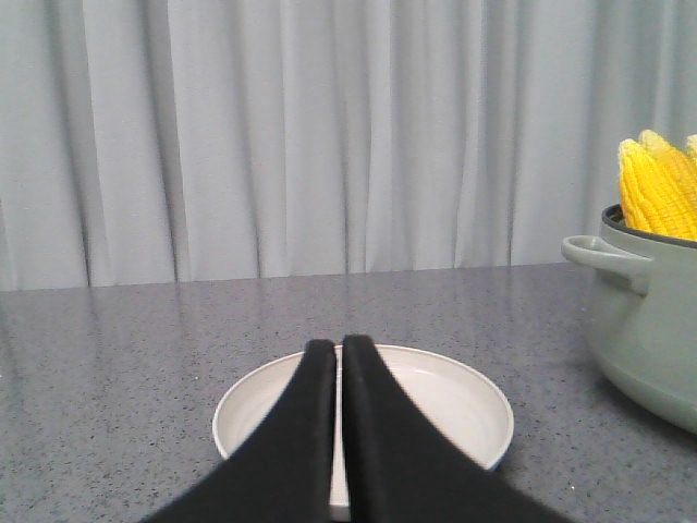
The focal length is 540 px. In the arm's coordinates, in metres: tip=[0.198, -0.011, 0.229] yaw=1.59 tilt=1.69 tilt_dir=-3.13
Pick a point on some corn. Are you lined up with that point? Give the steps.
Corn: pixel (658, 185)
Going straight down, the gripper lands: below the image
Error right in the image ≈ 0.247 m
Error up in the image ≈ 0.294 m
Image right, in the arm's axes = (cos(yaw), sin(yaw)) = (cos(1.59), sin(1.59)) = (-0.019, 1.000)
Image up, in the arm's axes = (-sin(yaw), cos(yaw)) = (-1.000, -0.019)
Move = error right × image right + error up × image up = 0.247 × (-0.019, 1.000) + 0.294 × (-1.000, -0.019) = (-0.299, 0.241) m
New position = tip + move = (0.198, -0.011) + (-0.299, 0.241) = (-0.101, 0.230) m
Distance to move = √((-0.299)² + 0.241²) = 0.384 m
Lined up (within 0.02 m)? 0.384 ≥ 0.02, so no
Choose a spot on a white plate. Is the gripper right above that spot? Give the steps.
White plate: pixel (469, 410)
Going straight down, the gripper lands: below the image
Error right in the image ≈ 0.091 m
Error up in the image ≈ 0.223 m
Image right, in the arm's axes = (cos(yaw), sin(yaw)) = (cos(1.59), sin(1.59)) = (-0.019, 1.000)
Image up, in the arm's axes = (-sin(yaw), cos(yaw)) = (-1.000, -0.019)
Move = error right × image right + error up × image up = 0.091 × (-0.019, 1.000) + 0.223 × (-1.000, -0.019) = (-0.225, 0.087) m
New position = tip + move = (0.198, -0.011) + (-0.225, 0.087) = (-0.027, 0.076) m
Distance to move = √((-0.225)² + 0.087²) = 0.241 m
Lined up (within 0.02 m)? 0.241 ≥ 0.02, so no
